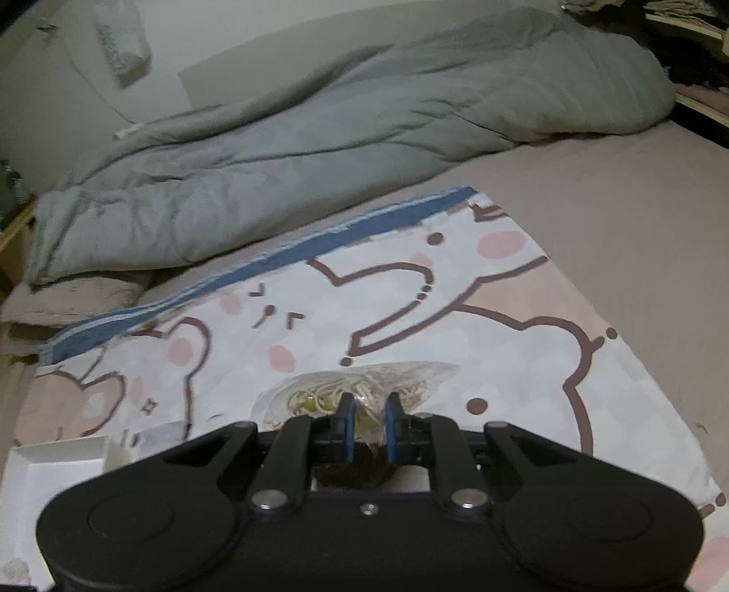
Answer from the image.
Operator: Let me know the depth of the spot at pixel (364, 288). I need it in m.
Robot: Around 0.433 metres.
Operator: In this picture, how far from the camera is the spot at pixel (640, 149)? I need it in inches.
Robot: Around 21.7 inches.
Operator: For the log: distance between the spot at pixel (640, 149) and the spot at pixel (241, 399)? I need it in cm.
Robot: Around 93.5 centimetres.
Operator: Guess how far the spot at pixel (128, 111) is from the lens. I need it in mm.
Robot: Around 832 millimetres.
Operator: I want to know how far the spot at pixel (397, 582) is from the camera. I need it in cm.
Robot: Around 3.5 centimetres.
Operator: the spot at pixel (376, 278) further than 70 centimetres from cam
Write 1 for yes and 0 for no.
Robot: 0
